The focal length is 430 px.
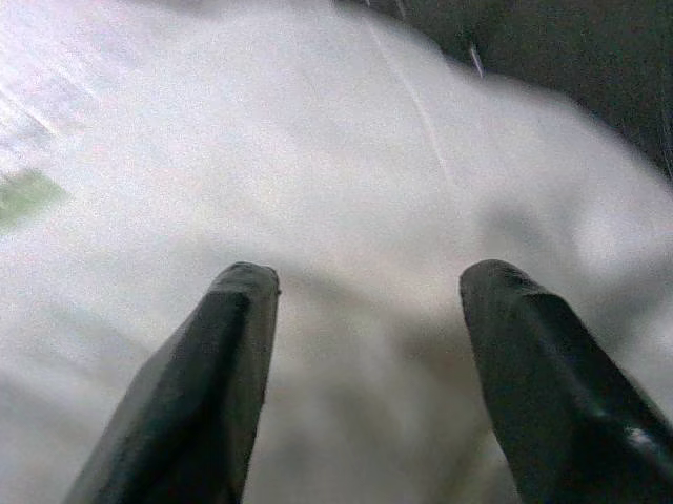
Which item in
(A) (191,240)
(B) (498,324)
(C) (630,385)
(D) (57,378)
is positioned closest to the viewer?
(C) (630,385)

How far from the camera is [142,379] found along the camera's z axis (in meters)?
0.06

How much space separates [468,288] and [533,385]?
1.44 inches

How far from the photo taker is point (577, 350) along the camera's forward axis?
0.06 meters

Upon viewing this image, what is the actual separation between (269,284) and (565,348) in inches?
2.23

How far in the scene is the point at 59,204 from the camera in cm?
15.1

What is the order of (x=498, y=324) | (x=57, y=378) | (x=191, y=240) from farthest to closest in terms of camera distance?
(x=191, y=240) > (x=57, y=378) > (x=498, y=324)

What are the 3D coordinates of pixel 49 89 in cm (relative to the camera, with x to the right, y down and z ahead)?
(-11.7, -6.5, 17.4)

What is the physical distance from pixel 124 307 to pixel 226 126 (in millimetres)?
81

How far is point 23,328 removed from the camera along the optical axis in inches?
4.89

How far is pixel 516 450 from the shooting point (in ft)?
0.24

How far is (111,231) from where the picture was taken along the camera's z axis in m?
0.15

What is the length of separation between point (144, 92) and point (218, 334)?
0.16m

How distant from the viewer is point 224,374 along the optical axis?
2.49 inches

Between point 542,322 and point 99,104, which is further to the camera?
point 99,104

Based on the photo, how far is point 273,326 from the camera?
9.7 centimetres

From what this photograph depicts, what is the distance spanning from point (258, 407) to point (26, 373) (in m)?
0.08

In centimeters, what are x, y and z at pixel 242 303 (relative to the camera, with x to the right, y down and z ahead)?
(-1.6, 0.9, 7.3)

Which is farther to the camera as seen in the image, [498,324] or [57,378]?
[57,378]

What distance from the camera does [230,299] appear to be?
73 mm

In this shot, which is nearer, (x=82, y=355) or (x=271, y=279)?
(x=271, y=279)

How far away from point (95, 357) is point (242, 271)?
0.232 feet

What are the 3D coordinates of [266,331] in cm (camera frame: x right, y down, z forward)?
(-1.4, 1.7, 8.7)
